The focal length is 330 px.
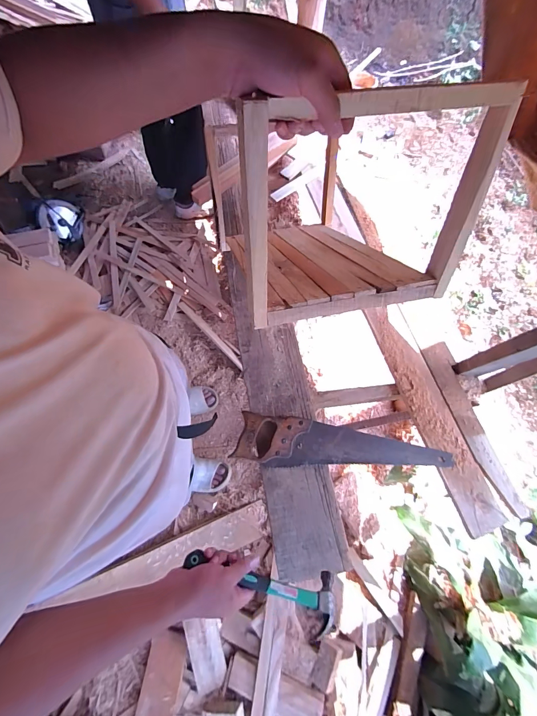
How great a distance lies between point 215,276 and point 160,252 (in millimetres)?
323

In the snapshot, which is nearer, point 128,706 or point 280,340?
point 280,340

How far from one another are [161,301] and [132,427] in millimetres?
1324

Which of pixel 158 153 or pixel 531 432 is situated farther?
pixel 531 432

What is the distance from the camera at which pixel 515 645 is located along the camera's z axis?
0.898m

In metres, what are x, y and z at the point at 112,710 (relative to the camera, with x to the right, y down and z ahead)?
(-0.495, 1.098, 1.103)

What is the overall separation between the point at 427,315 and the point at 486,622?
1.833m

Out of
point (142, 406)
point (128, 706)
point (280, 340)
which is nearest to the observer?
point (142, 406)

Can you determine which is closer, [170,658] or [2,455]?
[2,455]

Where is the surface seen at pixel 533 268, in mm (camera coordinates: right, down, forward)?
(1783, -620, 2181)

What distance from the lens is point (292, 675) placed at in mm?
1094

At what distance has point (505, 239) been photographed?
7.248ft

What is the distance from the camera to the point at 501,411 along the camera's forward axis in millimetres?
2091

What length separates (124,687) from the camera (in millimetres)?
1112

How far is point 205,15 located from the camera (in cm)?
26.1

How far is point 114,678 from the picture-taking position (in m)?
1.120

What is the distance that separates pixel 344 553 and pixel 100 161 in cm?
218.0

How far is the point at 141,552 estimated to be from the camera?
47.36 inches

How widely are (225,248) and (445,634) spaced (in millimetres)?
1264

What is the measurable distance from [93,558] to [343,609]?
3.530ft

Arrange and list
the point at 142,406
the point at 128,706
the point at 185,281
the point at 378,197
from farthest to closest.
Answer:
the point at 378,197 → the point at 185,281 → the point at 128,706 → the point at 142,406

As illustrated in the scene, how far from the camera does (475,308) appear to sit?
2190 mm

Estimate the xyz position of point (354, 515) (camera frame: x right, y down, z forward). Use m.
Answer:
(0.295, 0.534, 1.178)
